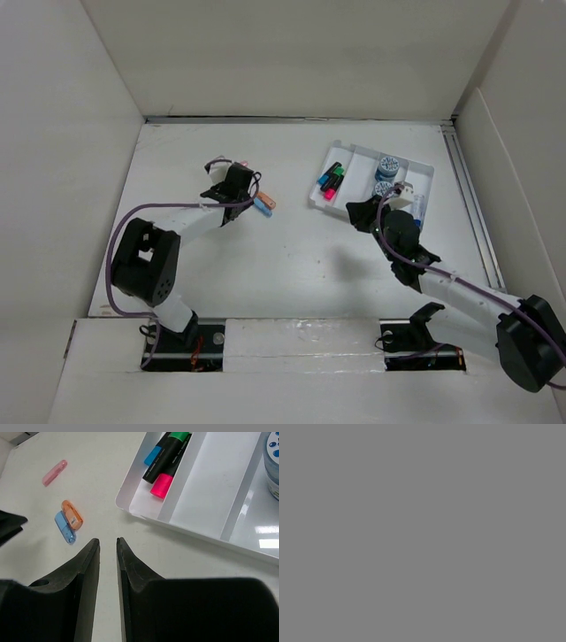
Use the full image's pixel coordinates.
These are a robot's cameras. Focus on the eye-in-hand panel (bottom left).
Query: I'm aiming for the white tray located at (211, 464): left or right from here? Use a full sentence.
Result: Measured against the claw, the white tray located at (211, 464) lies right.
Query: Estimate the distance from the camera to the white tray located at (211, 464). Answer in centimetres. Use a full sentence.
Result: From the lens, the white tray located at (211, 464) is about 28.6 centimeters away.
